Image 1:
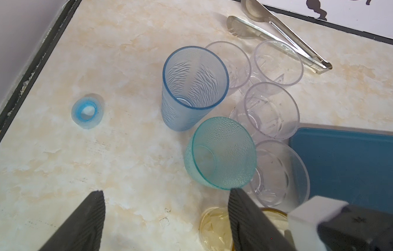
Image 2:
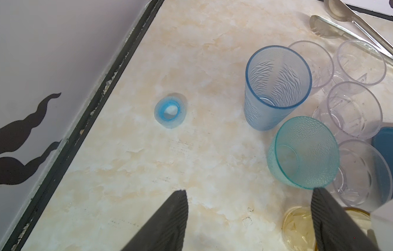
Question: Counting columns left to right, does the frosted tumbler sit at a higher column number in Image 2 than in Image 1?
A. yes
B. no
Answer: A

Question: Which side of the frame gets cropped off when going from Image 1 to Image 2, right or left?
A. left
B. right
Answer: B

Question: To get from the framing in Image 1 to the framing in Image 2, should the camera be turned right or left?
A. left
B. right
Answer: A

